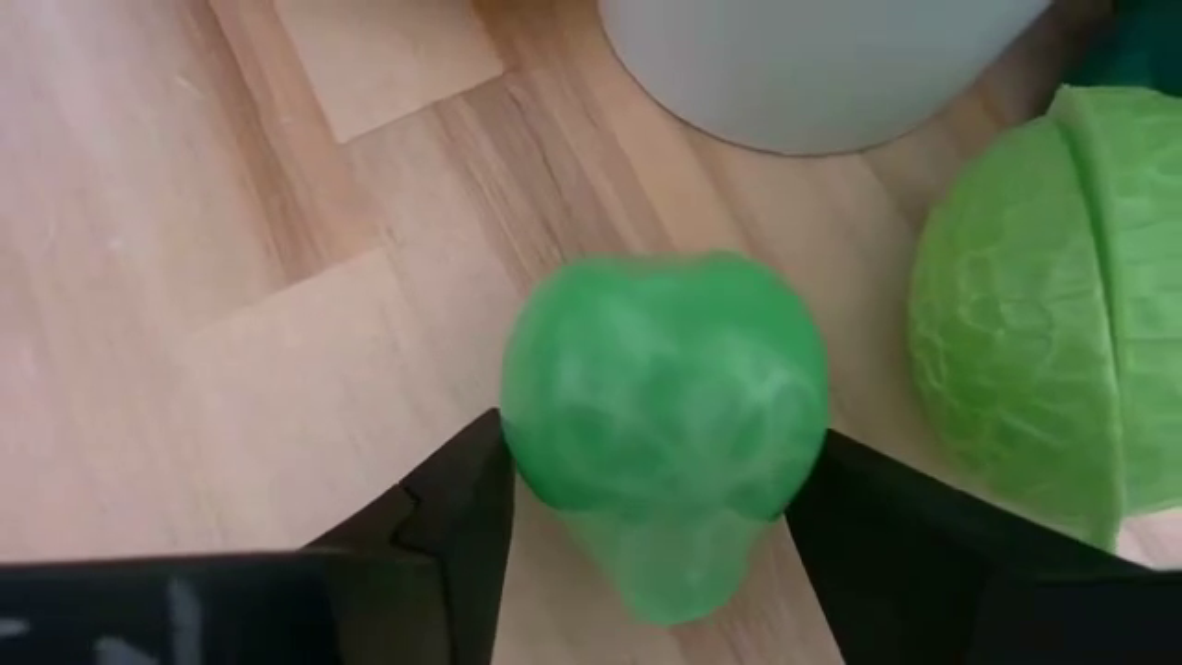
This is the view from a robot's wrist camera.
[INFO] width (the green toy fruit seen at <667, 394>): 46 mm.
